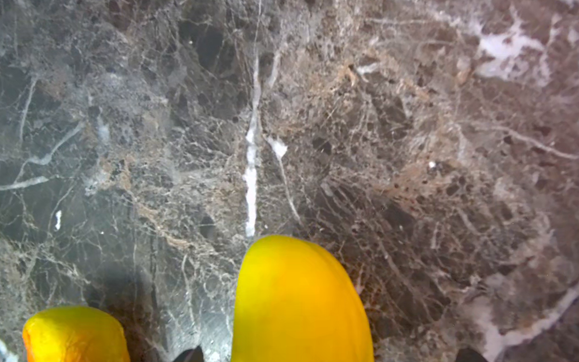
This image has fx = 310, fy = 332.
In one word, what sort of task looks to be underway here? Grasping
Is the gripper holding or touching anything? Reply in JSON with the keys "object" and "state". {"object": "smooth rounded yellow object", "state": "appears to be between the dark fingertips"}
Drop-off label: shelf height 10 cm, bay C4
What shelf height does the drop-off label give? 10 cm
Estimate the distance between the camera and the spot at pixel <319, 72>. 5.9 inches
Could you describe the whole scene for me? The view is mostly a brown and grey marble-patterned surface crossed by white veins. At the bottom edge there is a smooth, rounded yellow object with dark fingertips on either side of it, and a second yellow object with orange-red colouring sits at the lower left.
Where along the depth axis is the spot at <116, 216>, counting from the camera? 6.6 inches
